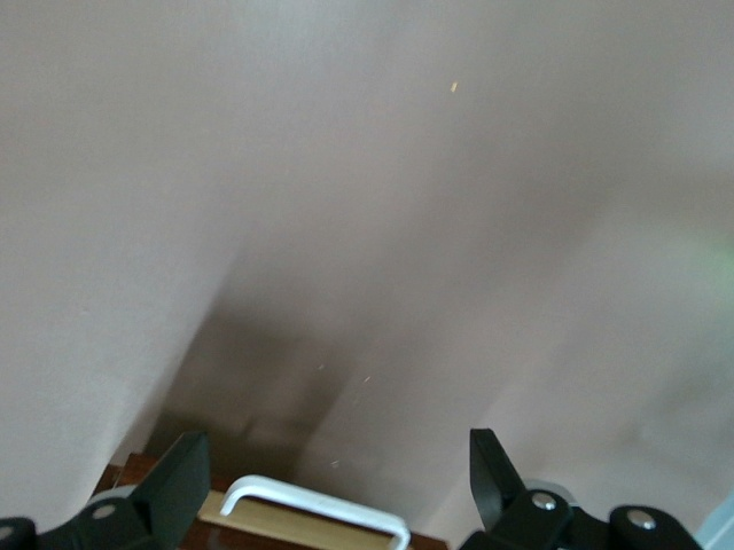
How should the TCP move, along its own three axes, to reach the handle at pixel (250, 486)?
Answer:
3.1 inches left, 4.8 inches down and 6.5 inches forward to get there.
